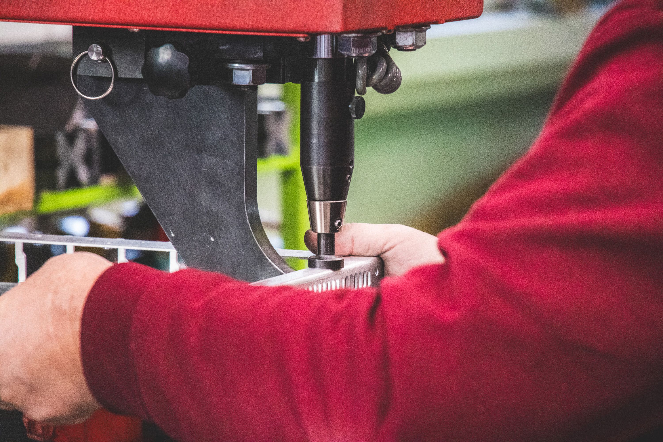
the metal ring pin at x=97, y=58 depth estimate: 757 mm.
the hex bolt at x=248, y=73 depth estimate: 736 mm.
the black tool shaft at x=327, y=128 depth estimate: 766 mm.
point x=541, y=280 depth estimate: 545 mm.
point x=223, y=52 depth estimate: 746 mm.
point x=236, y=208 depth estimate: 778 mm.
